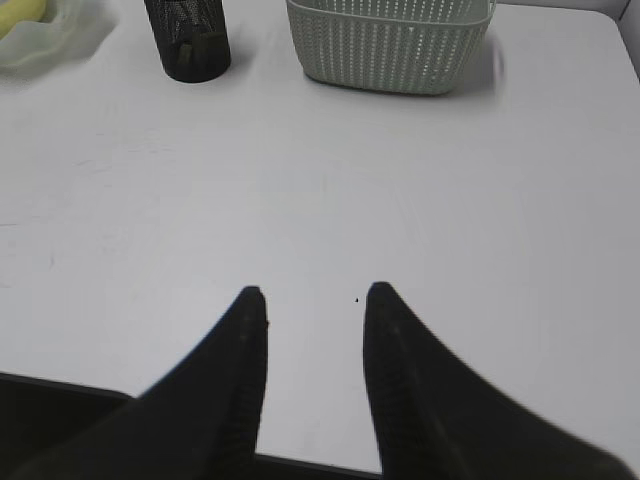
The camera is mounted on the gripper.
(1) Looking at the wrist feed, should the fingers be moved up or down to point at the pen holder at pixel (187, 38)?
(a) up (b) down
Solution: a
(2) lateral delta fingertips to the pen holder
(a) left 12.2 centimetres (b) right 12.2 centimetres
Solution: a
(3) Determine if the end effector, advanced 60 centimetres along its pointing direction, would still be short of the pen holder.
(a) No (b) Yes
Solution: a
